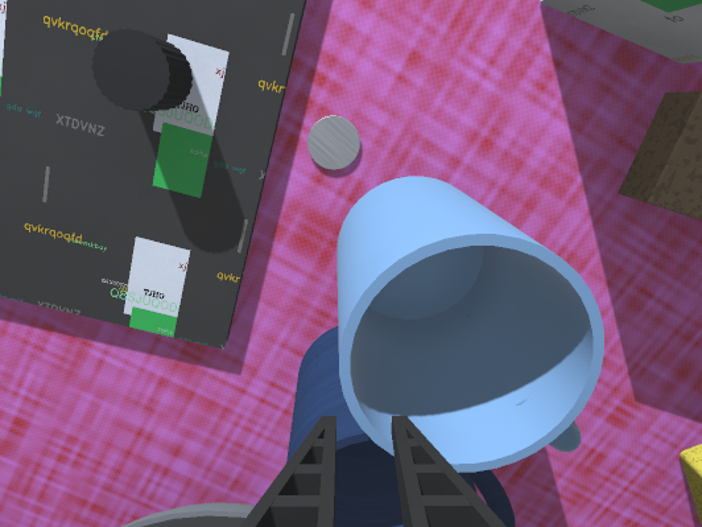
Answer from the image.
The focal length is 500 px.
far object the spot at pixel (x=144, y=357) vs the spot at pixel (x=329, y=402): the spot at pixel (x=144, y=357)
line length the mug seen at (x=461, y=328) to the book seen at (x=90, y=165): 172 mm
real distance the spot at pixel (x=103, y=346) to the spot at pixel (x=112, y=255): 52 mm
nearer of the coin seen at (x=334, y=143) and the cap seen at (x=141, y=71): the cap
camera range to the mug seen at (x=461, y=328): 218 mm
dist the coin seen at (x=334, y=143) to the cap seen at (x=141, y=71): 80 mm
